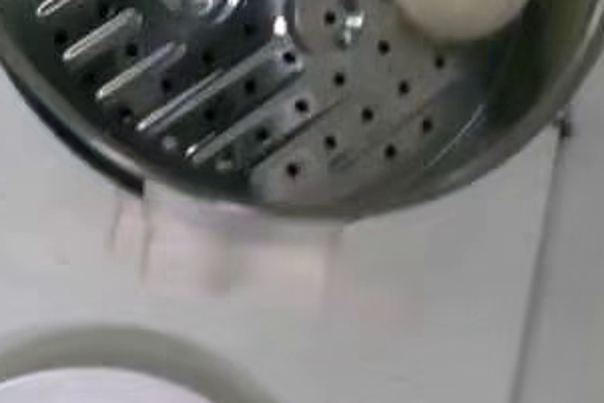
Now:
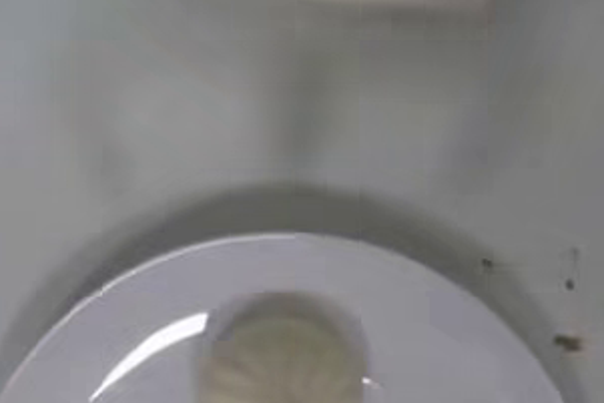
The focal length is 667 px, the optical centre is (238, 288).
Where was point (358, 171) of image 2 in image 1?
[187, 325]
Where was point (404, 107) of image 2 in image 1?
[228, 285]
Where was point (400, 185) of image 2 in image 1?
[216, 340]
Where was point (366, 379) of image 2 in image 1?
out of view
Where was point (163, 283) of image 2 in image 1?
[29, 392]
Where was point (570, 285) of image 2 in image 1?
out of view
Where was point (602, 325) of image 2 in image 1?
out of view
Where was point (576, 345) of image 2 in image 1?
out of view
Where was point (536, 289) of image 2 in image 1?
out of view
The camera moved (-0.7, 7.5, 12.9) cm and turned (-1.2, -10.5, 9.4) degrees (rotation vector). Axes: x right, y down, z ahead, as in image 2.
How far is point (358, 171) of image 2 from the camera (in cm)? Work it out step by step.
In image 1: (187, 325)
Lens distortion: small
With the camera's turn undone = (187, 325) rotated by (1.2, 10.5, -9.4) degrees = (315, 309)
Disparity in y = 309 - 171 = 138 px
Pixels from centre = 309 - 288 = 21 px
Depth = (focal length * move down - pixels from centre * move ahead) / disparity = (667 * 7.5 - 21 * 12.9) / 138 = (5002.5 - 270.9) / 138 = 4731.6 / 138 = 34.3 cm
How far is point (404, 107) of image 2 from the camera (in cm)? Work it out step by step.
In image 1: (228, 285)
Lens distortion: small
With the camera's turn undone = (228, 285) rotated by (1.2, 10.5, -9.4) degrees = (349, 262)
Disparity in y = 262 - 107 = 155 px
Pixels from centre = 262 - 288 = -26 px
Depth = (focal length * move down - pixels from centre * move ahead) / disparity = (667 * 7.5 - (-26) * 12.9) / 155 = (5002.5 - (-335.4)) / 155 = 5337.9 / 155 = 34.4 cm
